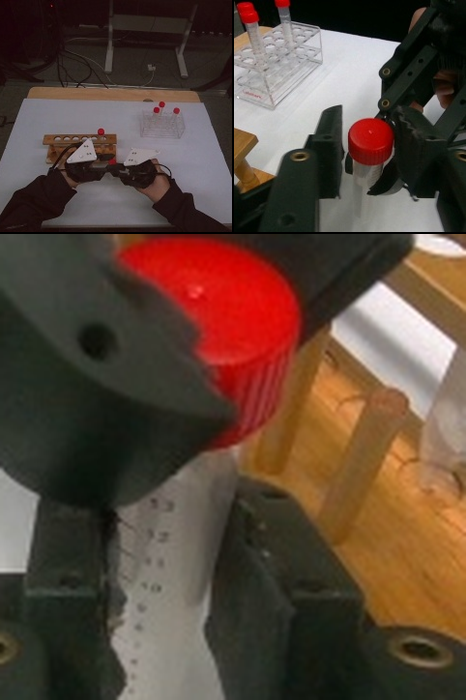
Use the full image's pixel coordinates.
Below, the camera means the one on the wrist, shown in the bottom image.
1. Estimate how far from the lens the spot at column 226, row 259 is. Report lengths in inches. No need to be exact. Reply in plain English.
The spot at column 226, row 259 appears at a camera distance of 3 inches.
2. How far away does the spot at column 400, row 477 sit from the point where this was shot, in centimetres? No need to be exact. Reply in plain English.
The distance between the lens and the spot at column 400, row 477 is 24 centimetres.
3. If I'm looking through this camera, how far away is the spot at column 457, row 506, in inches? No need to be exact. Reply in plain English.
The z-distance from the camera to the spot at column 457, row 506 is 9 inches.
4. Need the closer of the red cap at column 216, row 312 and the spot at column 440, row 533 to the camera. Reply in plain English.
Of the red cap at column 216, row 312 and the spot at column 440, row 533, the camera is closer to the red cap at column 216, row 312.
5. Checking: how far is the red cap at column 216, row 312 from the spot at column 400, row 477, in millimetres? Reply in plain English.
Straight-line distance, the red cap at column 216, row 312 to the spot at column 400, row 477: 186 millimetres.
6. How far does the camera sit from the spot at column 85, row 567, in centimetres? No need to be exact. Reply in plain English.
The spot at column 85, row 567 lies at roughly 8 centimetres from the camera.
